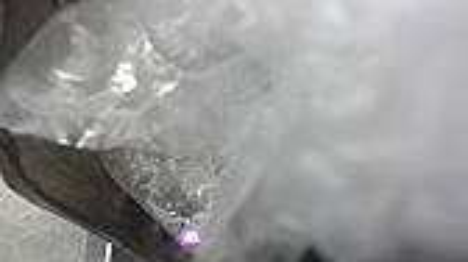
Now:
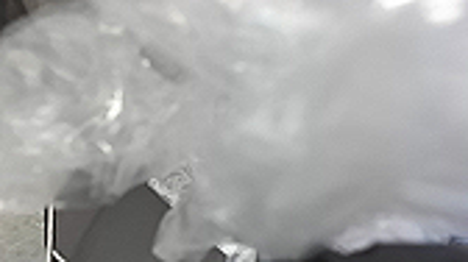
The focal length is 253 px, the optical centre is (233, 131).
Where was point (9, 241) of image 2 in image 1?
out of view
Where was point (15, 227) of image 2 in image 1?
out of view
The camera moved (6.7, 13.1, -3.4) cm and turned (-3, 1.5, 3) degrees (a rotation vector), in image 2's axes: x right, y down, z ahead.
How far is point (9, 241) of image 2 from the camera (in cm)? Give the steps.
In image 1: out of view, so can't triangulate
Estimated depth ≈ 54.9 cm
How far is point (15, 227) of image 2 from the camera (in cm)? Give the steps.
In image 1: out of view, so can't triangulate
Estimated depth ≈ 54.4 cm
